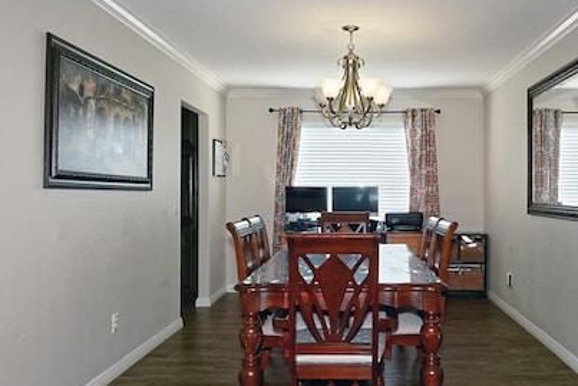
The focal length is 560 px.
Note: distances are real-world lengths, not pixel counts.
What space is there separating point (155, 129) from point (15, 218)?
187 cm

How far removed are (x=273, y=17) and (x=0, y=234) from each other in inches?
87.6

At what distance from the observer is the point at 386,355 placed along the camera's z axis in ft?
9.50

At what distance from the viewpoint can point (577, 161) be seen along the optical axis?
3.69m

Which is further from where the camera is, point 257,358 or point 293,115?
point 293,115

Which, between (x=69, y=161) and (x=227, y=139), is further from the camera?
(x=227, y=139)

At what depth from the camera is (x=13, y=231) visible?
2.72m

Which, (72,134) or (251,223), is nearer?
(72,134)

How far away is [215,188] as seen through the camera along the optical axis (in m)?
6.24

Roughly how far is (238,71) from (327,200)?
180 cm

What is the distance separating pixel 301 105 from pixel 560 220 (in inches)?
138

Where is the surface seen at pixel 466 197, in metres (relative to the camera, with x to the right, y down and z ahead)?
(2.11, 0.05, 6.52)

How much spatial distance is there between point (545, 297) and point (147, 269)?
10.1 feet

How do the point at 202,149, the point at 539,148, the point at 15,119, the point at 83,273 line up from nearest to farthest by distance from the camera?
the point at 15,119
the point at 83,273
the point at 539,148
the point at 202,149

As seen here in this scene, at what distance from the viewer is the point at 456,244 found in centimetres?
608

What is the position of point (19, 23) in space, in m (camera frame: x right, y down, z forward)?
(-1.24, -0.79, 2.79)

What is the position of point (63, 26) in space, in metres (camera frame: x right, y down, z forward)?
(-1.19, -0.89, 3.18)

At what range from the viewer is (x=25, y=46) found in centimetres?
284

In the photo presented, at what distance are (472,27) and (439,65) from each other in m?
1.18

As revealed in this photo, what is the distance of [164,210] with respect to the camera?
4.68 meters

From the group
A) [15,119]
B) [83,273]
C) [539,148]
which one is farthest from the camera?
[539,148]

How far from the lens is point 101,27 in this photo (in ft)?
11.8

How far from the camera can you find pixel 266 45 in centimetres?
466
